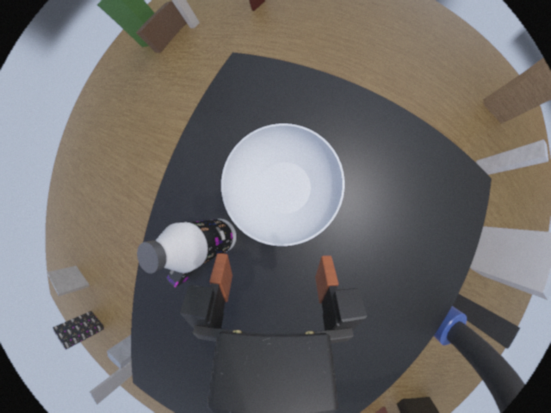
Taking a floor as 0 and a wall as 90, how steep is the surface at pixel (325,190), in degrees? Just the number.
49
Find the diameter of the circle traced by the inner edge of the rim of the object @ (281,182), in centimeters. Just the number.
16.0
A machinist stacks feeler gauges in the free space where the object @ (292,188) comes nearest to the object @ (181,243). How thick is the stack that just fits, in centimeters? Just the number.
2.9
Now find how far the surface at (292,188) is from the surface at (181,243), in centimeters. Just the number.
18.9
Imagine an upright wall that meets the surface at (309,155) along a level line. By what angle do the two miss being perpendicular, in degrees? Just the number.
48
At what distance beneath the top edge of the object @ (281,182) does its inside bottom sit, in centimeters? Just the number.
6.1
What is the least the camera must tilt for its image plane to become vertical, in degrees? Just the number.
83
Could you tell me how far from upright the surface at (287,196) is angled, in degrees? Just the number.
90
